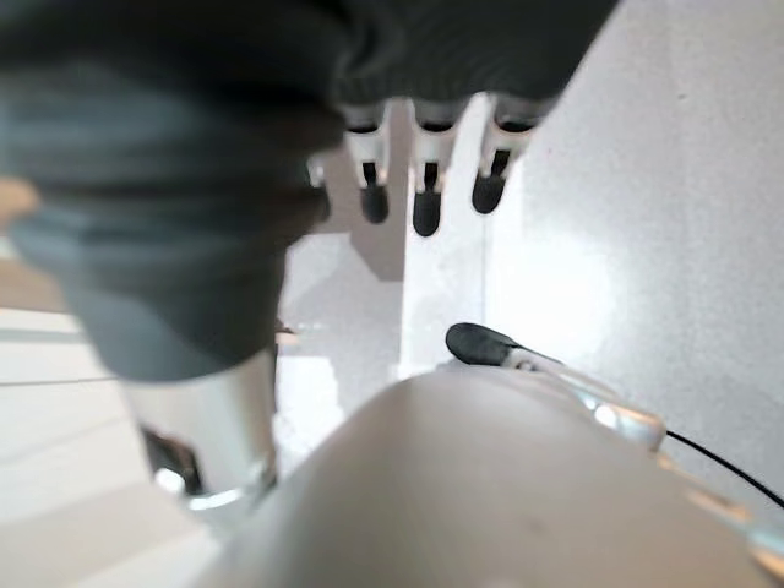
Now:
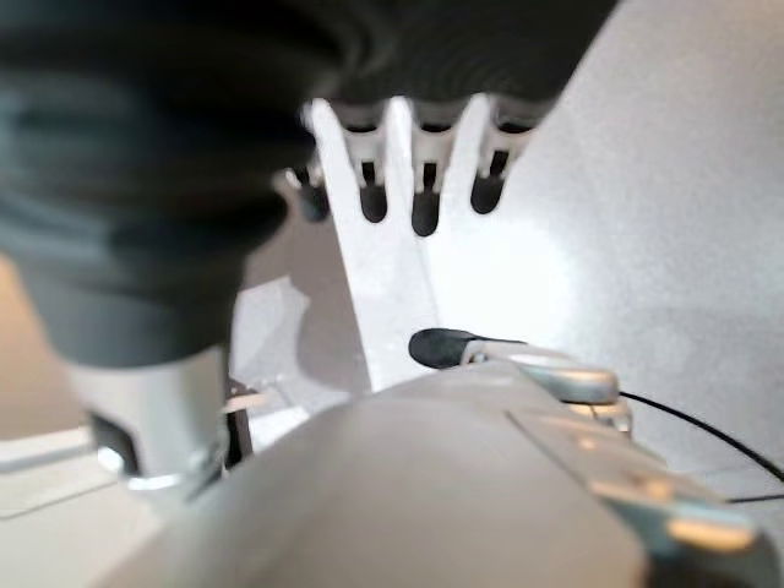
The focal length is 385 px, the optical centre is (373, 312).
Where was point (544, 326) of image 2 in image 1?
[590, 355]
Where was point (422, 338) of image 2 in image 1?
[461, 330]
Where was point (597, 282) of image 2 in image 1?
[660, 327]
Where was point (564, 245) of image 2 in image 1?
[638, 280]
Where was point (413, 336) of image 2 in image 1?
[453, 325]
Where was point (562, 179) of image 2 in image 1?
[659, 212]
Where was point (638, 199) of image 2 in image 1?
[732, 255]
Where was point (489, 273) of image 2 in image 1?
[551, 286]
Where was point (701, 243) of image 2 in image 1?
[782, 319]
